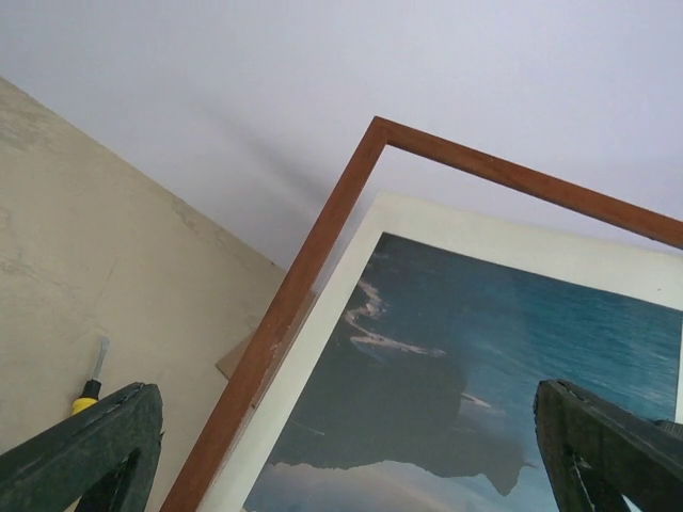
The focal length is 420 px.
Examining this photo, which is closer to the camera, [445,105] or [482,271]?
[482,271]

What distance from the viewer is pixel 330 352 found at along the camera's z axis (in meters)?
0.293

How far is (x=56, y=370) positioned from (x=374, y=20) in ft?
1.694

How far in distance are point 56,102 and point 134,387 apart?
0.627 meters

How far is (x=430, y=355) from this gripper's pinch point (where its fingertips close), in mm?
214

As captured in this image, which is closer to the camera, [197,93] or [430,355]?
[430,355]

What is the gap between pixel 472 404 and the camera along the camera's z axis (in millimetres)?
284

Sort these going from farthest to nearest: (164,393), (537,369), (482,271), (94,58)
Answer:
(94,58), (164,393), (482,271), (537,369)

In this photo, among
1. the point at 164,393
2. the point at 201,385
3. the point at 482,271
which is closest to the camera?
the point at 482,271

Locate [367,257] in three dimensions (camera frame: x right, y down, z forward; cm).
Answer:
(1.9, 0.0, 32.7)

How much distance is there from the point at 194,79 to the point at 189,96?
25 millimetres

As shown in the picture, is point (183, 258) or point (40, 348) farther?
point (183, 258)

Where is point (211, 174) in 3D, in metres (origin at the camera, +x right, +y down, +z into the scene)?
(-0.198, -0.125, 0.628)

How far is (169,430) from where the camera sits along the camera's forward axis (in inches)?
14.83

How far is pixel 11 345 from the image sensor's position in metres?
0.329

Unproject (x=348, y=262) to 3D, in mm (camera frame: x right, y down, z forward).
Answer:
(4, 4, 325)

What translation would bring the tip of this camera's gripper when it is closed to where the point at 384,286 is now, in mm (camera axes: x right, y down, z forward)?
(30, -12, 222)

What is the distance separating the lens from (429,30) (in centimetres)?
53.6

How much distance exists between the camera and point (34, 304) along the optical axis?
1.198 feet

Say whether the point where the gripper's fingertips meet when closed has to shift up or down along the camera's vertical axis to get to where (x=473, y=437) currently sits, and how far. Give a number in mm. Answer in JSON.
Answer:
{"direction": "down", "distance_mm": 86}

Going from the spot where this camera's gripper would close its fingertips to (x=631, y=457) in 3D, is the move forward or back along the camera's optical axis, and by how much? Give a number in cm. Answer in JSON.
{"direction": "back", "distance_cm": 3.2}

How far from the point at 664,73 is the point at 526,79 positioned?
7.75 inches

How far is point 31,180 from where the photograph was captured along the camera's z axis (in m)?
0.455

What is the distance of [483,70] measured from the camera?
56.8 cm

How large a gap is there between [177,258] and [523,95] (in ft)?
1.740

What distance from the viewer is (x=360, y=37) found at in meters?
0.536

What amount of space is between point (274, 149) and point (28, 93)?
32.9 cm
